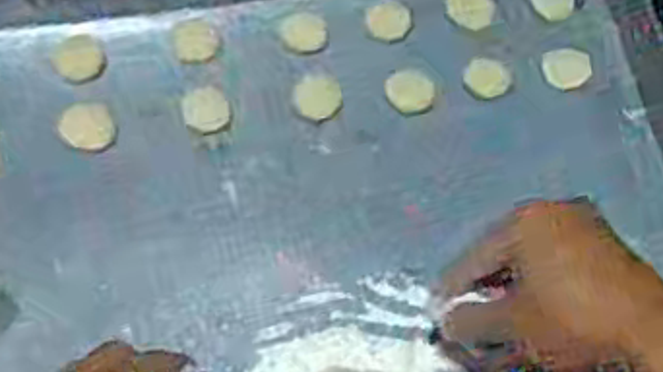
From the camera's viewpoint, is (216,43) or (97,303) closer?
(97,303)

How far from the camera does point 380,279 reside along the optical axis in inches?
27.17

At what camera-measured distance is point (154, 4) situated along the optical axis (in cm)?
80.5

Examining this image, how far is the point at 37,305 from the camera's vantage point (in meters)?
0.681

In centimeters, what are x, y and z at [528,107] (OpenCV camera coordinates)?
(13.5, -5.4, 75.9)

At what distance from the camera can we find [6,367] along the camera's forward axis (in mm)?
653

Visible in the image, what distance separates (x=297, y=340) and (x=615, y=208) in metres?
0.226

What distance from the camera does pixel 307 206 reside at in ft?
2.386

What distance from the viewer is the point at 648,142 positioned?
0.732 meters

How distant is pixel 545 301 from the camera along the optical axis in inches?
25.76

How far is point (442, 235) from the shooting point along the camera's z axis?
2.325 feet

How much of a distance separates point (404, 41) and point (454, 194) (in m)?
0.124

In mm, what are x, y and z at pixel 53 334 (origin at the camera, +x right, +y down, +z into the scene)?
(-170, 91, 672)

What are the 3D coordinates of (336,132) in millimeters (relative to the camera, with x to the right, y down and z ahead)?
(3, -36, 754)

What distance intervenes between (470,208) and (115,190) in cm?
23.4

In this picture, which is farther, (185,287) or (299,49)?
(299,49)

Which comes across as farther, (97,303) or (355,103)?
(355,103)

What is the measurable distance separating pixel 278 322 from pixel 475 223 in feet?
0.474

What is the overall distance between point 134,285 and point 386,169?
18.3 centimetres

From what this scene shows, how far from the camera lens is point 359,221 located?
716 millimetres

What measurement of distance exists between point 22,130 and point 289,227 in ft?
0.626
